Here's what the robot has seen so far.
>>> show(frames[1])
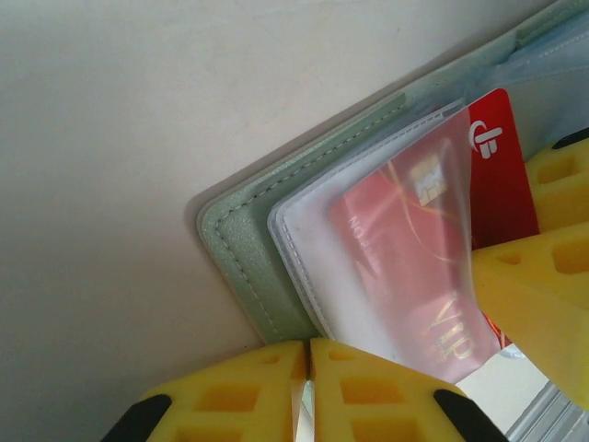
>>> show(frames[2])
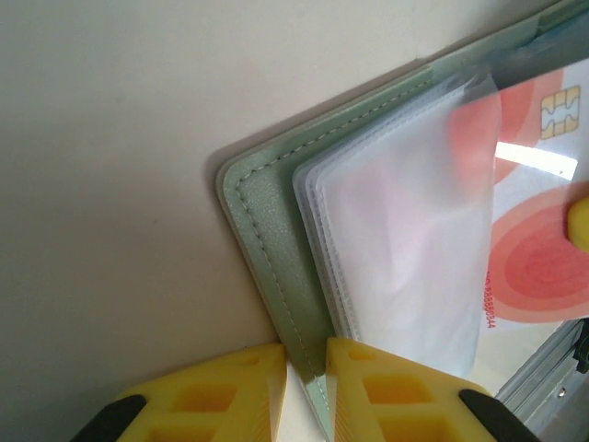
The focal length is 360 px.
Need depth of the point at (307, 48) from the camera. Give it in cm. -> Depth: 6.7 cm.
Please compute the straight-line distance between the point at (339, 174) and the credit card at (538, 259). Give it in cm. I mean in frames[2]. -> Estimated: 8.3 cm.
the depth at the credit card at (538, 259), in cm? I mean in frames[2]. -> It's 11.4 cm away.
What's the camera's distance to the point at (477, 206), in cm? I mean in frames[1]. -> I'd estimate 10.3 cm.
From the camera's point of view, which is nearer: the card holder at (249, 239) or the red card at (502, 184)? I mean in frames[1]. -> That would be the card holder.
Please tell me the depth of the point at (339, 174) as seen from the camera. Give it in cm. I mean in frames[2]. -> About 7.3 cm.
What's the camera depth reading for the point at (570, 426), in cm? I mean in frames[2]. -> Its depth is about 40.1 cm.
